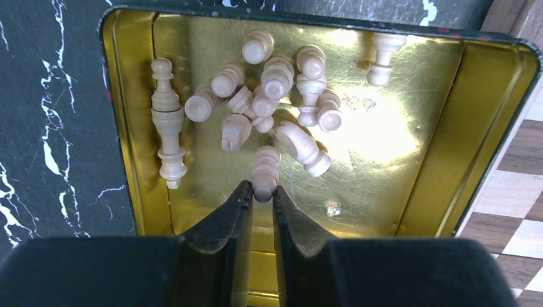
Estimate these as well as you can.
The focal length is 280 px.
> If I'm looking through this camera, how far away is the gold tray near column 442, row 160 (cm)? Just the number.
15.6
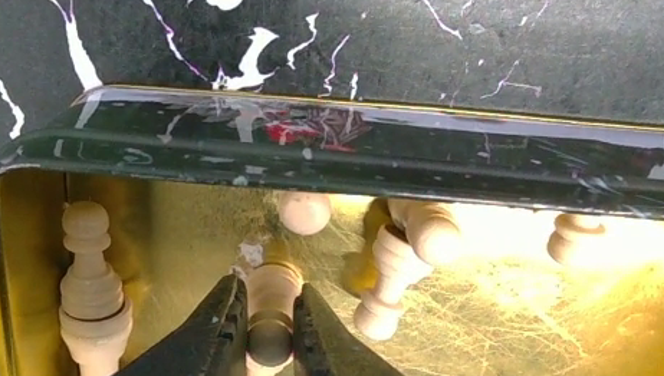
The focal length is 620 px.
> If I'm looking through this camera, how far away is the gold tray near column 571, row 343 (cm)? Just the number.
17.5
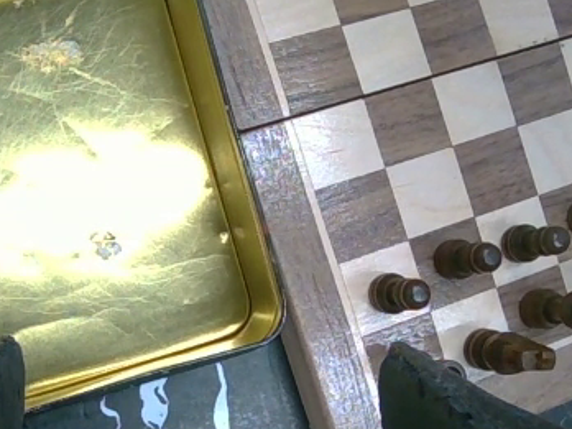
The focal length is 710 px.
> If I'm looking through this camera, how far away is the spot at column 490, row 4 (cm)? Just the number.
30.7
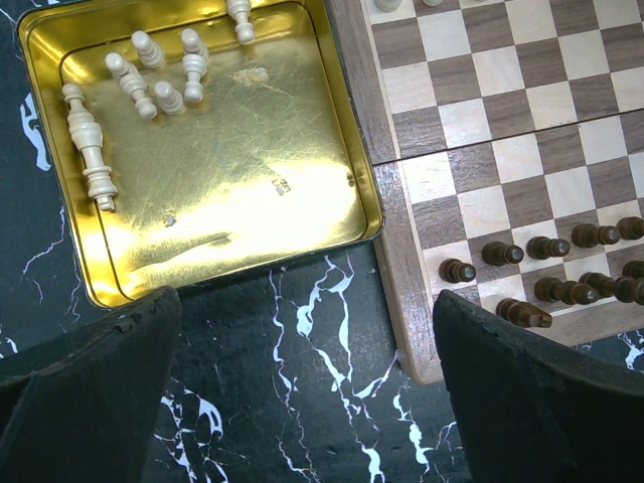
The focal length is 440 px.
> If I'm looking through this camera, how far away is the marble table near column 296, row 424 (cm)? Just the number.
29.2
